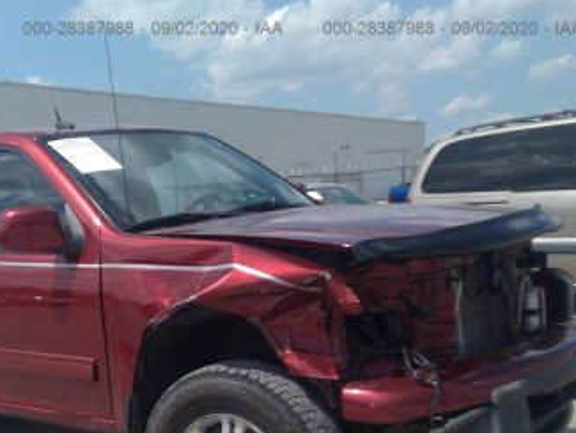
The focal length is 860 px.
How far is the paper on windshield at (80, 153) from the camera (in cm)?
416.8
